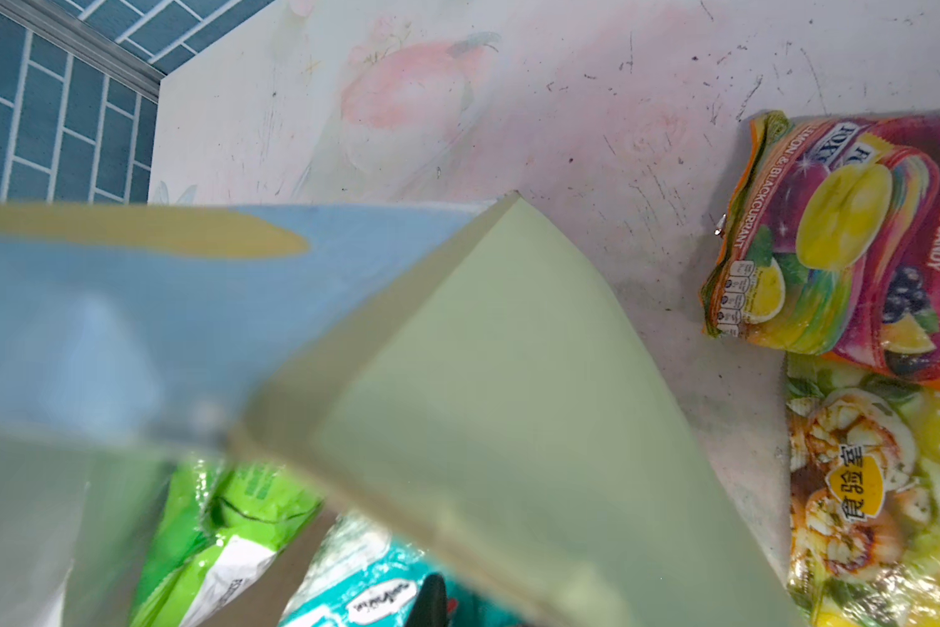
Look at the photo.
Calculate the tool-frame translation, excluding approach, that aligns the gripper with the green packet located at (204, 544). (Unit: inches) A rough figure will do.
Go 3in left and 1in down.
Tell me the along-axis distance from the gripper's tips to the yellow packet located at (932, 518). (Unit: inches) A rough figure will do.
Roughly 3in.
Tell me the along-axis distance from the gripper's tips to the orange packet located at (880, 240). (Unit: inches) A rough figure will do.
Roughly 5in.
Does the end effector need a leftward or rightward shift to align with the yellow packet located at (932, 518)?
Right, I think.
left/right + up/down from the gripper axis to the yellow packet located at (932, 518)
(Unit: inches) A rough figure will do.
The gripper should go 8in right and 2in down.
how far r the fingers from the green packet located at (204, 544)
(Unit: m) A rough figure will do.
0.10m in a straight line.
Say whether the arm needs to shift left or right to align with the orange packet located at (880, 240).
I'd say right.
